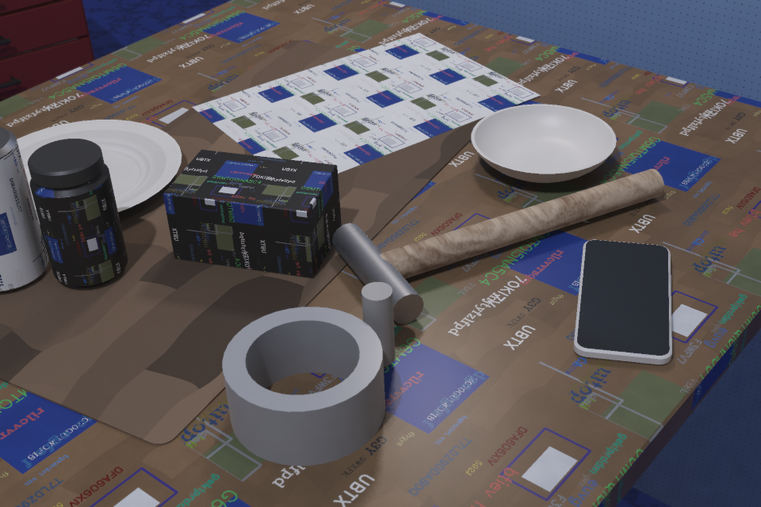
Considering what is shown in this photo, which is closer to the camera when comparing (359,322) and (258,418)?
(258,418)

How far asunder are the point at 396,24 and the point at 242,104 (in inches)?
10.25

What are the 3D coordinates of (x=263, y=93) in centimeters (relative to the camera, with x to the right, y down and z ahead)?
(-12.4, -17.0, 113.0)

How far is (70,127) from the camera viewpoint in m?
1.051

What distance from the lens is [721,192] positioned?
939 millimetres

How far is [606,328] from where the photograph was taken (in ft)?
2.554

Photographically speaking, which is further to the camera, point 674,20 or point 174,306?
point 674,20

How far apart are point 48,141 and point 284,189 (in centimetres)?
31.8

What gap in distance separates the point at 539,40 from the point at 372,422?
0.820 m

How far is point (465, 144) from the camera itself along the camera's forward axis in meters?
1.025

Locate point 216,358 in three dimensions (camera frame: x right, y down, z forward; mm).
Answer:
(-120, 77, 778)

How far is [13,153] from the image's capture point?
0.807 metres

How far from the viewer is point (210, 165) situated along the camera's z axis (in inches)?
34.73

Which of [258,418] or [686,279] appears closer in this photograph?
[258,418]

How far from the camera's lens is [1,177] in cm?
80.1

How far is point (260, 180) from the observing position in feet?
2.818

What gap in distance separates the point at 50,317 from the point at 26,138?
0.915 feet
